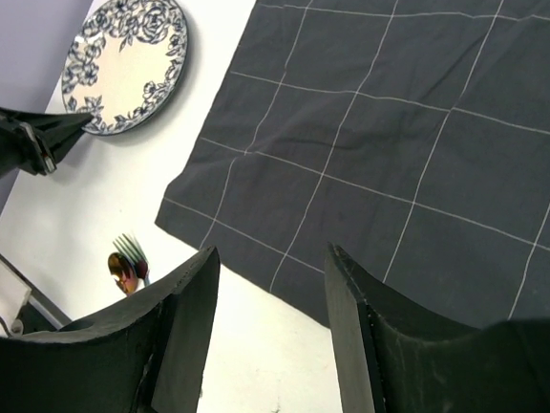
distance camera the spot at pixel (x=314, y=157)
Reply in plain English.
That's 37.3 centimeters.
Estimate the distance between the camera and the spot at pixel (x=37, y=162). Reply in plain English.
Roughly 48.2 centimeters.
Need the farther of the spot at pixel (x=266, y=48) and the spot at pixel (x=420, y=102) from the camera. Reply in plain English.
The spot at pixel (x=266, y=48) is further.
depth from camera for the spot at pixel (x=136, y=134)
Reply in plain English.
About 51.0 centimeters.
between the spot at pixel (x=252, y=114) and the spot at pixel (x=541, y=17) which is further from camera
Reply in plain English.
The spot at pixel (x=252, y=114) is the more distant one.
